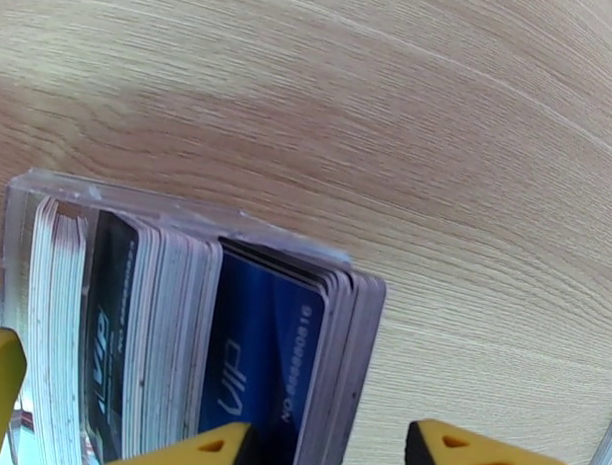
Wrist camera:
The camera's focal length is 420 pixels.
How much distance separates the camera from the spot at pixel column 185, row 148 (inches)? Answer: It's about 5.9 inches away.
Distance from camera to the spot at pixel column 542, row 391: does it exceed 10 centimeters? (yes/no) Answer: yes
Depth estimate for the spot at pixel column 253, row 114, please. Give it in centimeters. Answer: About 15.4 centimeters from the camera.
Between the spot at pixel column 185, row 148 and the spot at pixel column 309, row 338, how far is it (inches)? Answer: Just about 3.8 inches.
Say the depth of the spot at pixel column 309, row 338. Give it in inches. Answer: It's 3.3 inches away.
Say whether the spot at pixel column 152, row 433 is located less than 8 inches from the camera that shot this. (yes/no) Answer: yes
